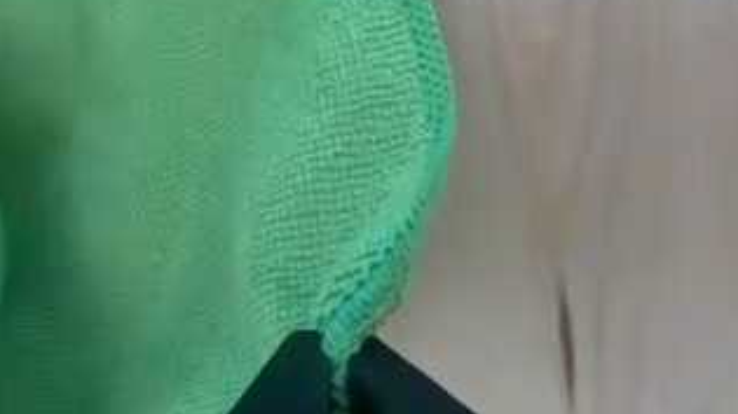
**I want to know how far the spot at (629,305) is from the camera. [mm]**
165 mm

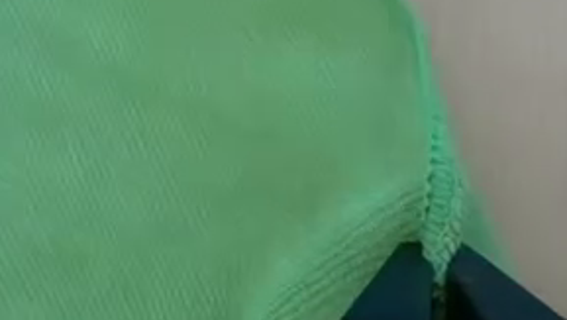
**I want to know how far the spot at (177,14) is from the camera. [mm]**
149 mm

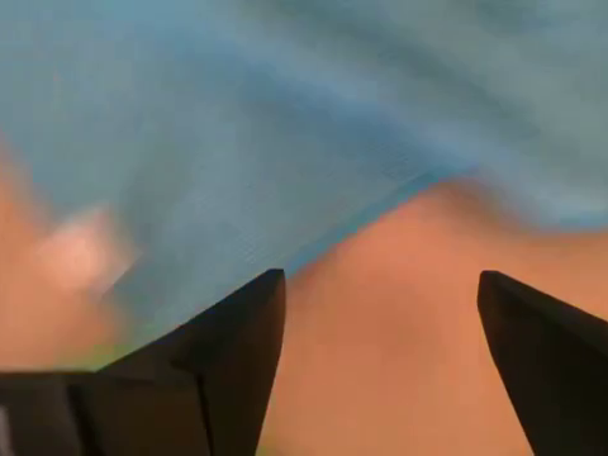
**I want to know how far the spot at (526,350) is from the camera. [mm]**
74 mm

